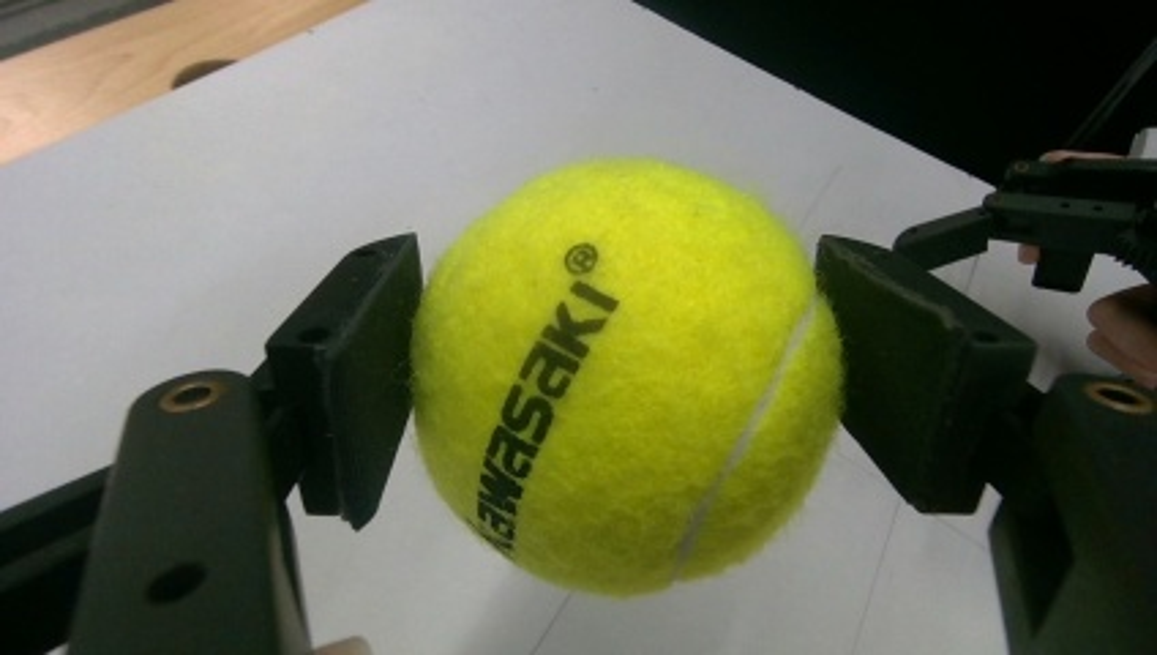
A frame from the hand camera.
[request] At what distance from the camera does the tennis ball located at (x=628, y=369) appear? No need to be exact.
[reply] ~61 mm
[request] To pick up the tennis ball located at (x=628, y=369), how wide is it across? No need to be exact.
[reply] ~53 mm
